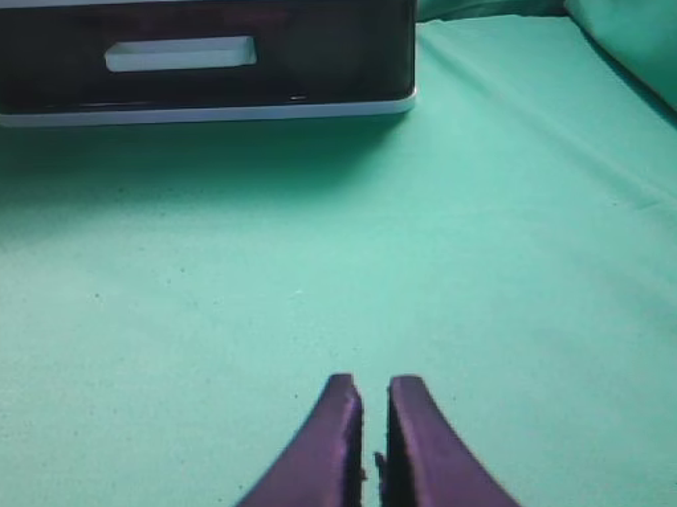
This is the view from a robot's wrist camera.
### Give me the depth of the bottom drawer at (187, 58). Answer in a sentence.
It's roughly 44.0 cm from the lens.

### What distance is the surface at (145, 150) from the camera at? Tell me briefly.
Approximately 46.8 cm.

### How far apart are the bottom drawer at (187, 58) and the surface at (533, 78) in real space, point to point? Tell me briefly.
Somewhere around 26.7 cm.

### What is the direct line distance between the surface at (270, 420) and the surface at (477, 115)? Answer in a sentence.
It's about 28.8 cm.

